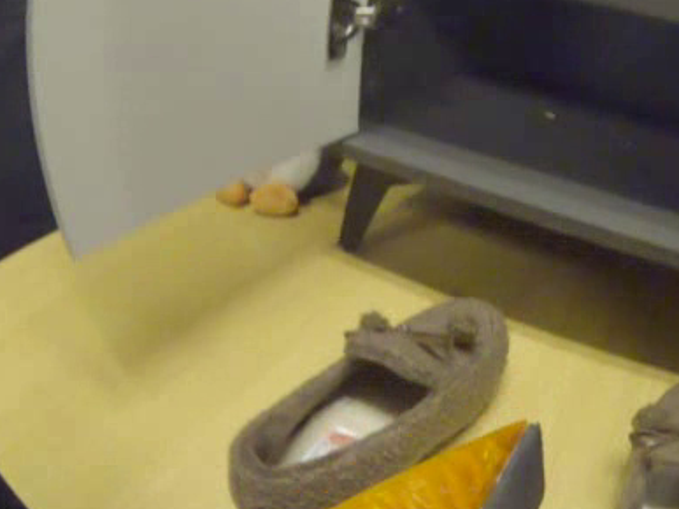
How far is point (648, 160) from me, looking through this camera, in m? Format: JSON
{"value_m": 0.396}
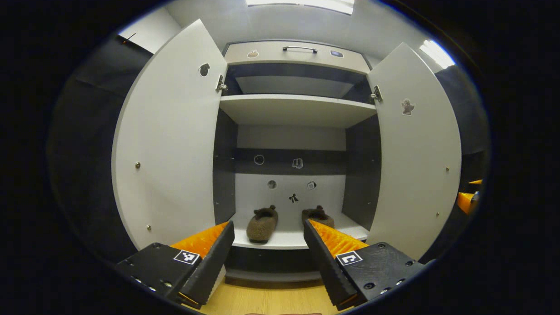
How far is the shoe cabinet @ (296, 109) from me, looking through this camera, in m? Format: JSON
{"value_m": 0.419}
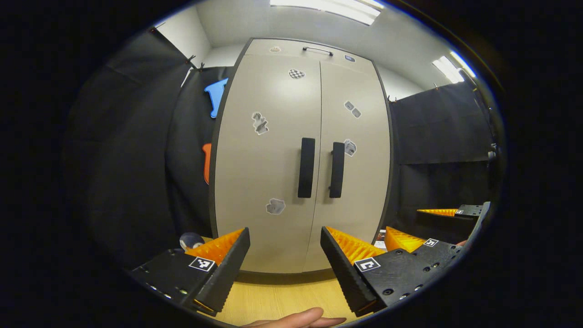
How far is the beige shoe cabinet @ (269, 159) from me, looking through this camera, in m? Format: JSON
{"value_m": 0.308}
